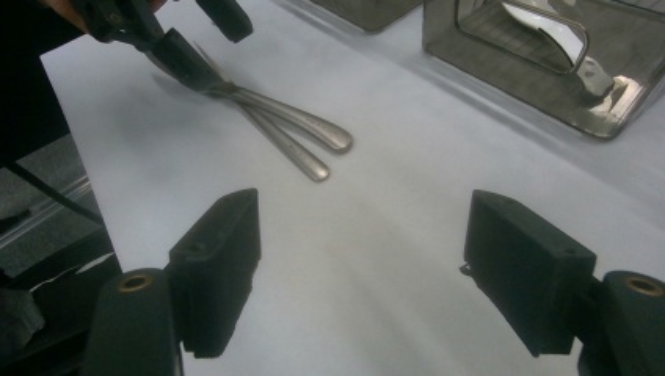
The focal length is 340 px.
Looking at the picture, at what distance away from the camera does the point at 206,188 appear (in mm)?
236

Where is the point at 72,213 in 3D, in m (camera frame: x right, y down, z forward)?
(-0.877, 0.087, 1.145)

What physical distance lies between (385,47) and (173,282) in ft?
0.895

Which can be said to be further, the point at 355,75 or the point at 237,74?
the point at 237,74

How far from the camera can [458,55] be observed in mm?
247

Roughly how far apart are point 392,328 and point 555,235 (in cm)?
11.1

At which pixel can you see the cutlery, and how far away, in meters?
[297,155], 0.237 meters

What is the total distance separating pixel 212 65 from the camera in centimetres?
32.0

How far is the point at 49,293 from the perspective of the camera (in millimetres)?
294

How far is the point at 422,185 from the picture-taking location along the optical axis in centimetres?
20.7

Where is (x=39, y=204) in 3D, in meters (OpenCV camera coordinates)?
(-1.039, 0.058, 1.204)

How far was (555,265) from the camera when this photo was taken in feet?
0.213

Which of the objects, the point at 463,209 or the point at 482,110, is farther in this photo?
the point at 482,110

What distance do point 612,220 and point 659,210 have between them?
2.3 centimetres

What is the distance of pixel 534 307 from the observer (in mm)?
71

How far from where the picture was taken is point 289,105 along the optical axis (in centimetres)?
27.0

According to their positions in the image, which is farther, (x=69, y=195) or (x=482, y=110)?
(x=69, y=195)

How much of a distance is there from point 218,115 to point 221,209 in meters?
0.212
